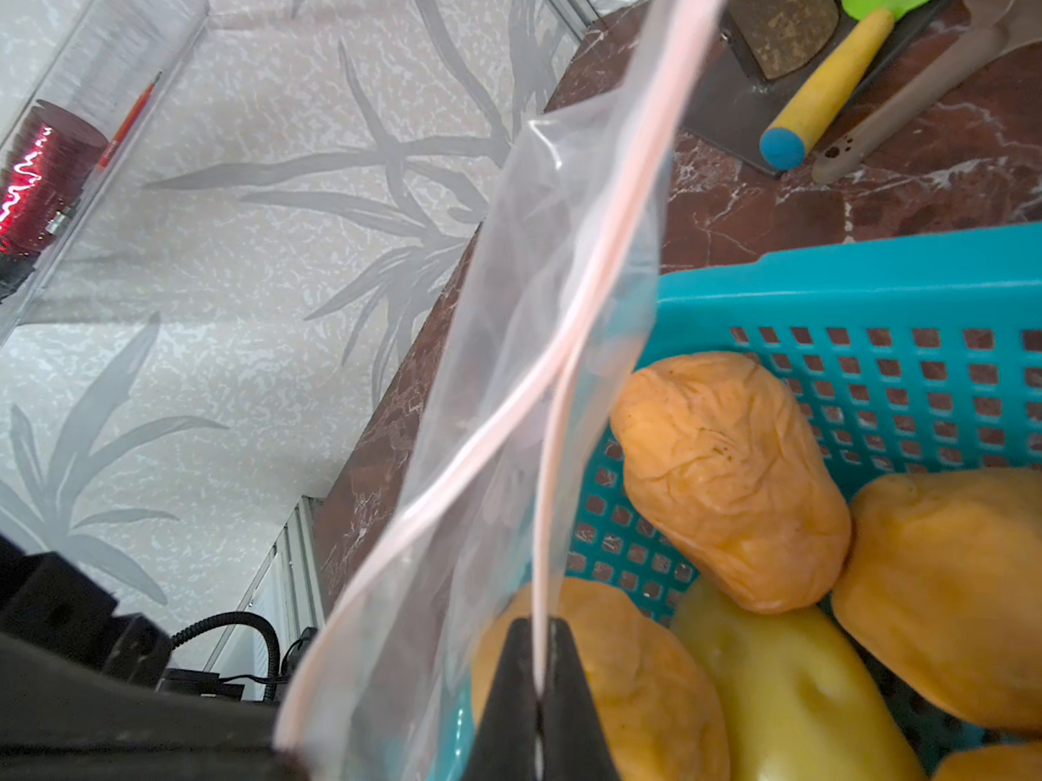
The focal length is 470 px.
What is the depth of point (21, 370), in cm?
48.4
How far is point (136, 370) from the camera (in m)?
0.531
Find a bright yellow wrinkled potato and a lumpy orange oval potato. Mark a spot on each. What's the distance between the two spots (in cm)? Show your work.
Bright yellow wrinkled potato: at (655, 696), depth ≈ 12.4 cm
Lumpy orange oval potato: at (729, 484), depth ≈ 14.3 cm
Offset across the image ≈ 5.5 cm
Depth offset = 14.3 - 12.4 = 1.9 cm
Straight-line distance = √(offset across the image² + depth offset²) = √(5.5² + 1.9²) = 5.8 cm
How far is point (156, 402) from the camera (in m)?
0.550
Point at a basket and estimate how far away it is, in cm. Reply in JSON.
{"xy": [999, 347], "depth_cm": 11.7}
